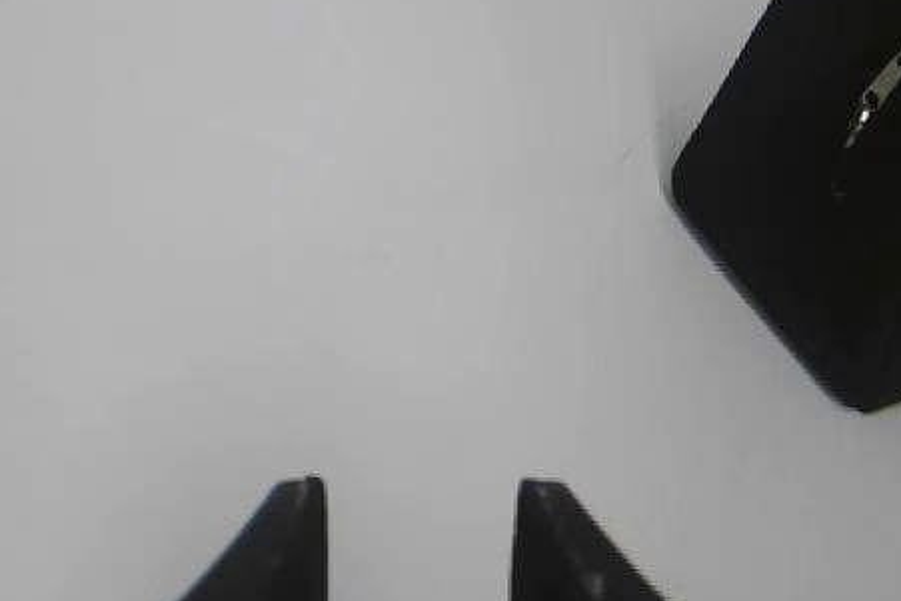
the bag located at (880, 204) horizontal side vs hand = right
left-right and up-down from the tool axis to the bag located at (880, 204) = right: 17.3 cm; down: 2.5 cm
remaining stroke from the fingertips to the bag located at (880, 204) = 25.7 cm
